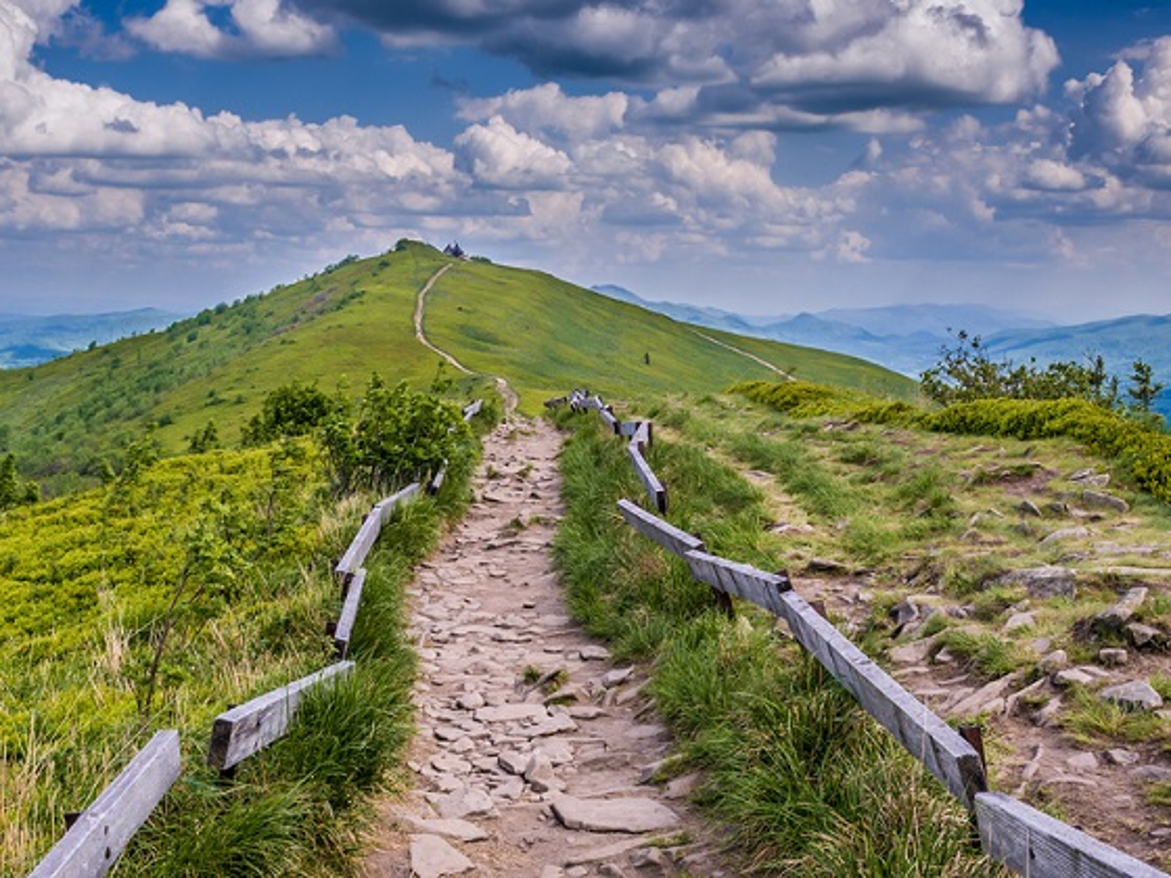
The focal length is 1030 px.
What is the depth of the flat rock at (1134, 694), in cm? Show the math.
Opposite edges: (1098, 695), (1161, 695)
Real size ≈ 36.5 cm
Size in pixels = 1161 - 1098 = 63 px
Distance = focal length × real size / size in pixels = 1030 × 36.5 / 63 = 596.7 cm
